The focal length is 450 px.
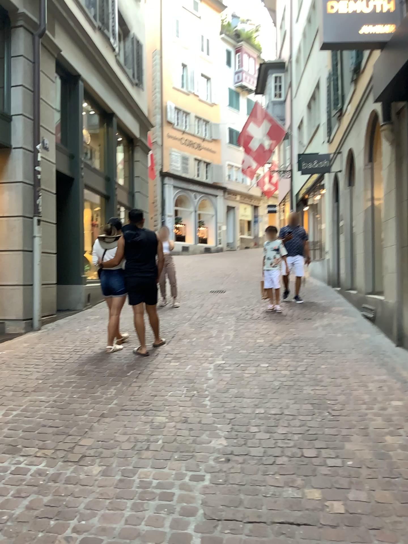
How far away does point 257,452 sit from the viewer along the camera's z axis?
269 centimetres

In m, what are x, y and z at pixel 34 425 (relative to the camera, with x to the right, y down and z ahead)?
(-1.18, 1.11, 3.15)

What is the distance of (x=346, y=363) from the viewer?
4.41 meters

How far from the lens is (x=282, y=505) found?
2.18m

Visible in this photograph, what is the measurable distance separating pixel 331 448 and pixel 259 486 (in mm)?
614

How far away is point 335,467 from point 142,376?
2.15m

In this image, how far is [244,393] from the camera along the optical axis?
369 centimetres

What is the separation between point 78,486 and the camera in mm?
2371

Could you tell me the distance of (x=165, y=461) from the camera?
2.61 metres

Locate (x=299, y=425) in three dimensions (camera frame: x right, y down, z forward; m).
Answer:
(0.65, 1.07, 3.06)

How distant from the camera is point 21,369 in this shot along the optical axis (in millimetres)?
4398

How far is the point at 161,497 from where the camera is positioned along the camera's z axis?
2264 mm

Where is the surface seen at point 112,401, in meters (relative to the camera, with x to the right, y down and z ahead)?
(-0.71, 1.07, 3.56)

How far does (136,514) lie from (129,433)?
0.87 metres

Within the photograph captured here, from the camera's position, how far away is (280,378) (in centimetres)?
404
